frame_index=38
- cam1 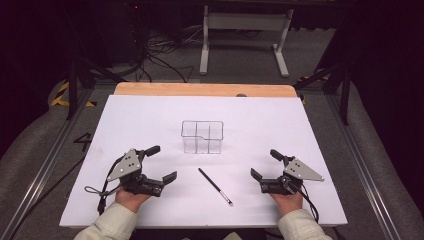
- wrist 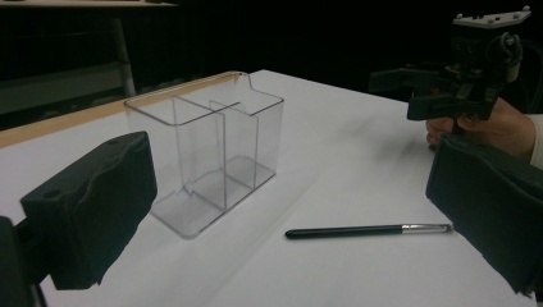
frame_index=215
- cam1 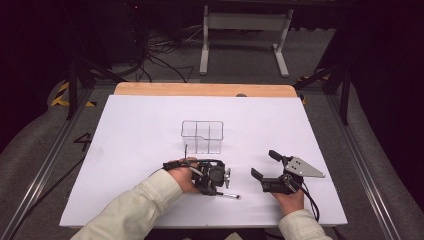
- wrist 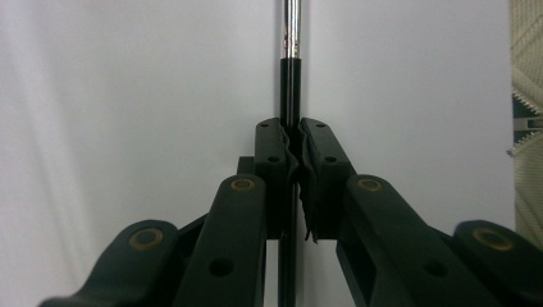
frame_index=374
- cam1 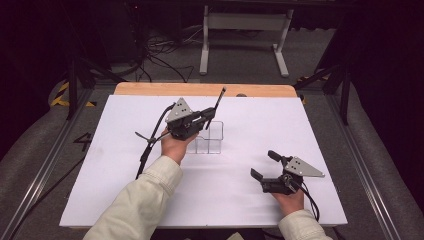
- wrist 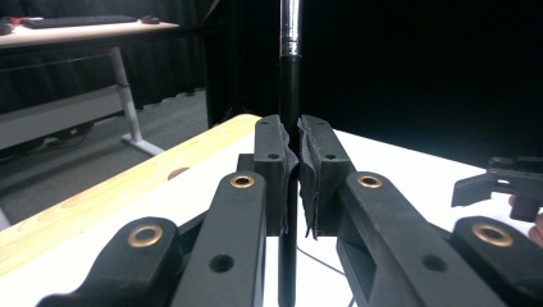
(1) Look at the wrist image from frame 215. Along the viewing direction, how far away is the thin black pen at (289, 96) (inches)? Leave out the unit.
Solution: 4.2
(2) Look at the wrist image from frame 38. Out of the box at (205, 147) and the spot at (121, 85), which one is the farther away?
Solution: spot at (121, 85)
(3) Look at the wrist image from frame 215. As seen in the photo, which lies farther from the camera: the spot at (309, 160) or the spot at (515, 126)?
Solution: spot at (515, 126)
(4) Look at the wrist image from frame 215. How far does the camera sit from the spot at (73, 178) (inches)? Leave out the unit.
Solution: 4.4
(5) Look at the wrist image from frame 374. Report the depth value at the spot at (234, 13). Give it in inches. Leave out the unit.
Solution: 45.6
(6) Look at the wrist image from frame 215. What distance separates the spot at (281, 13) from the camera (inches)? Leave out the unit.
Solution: 4.1
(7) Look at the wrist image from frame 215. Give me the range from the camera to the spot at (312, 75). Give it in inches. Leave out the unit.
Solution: 4.3
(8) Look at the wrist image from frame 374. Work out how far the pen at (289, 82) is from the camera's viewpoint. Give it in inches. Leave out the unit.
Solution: 4.3
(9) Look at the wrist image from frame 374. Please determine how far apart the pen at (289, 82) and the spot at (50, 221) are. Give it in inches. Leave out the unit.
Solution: 14.6
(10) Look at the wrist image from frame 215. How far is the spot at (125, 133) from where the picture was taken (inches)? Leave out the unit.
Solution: 4.3
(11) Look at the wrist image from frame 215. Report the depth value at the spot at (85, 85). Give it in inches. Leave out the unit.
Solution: 4.2
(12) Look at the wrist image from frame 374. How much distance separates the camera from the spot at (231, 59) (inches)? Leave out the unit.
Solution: 49.6
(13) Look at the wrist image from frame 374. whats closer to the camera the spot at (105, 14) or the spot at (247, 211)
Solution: spot at (247, 211)
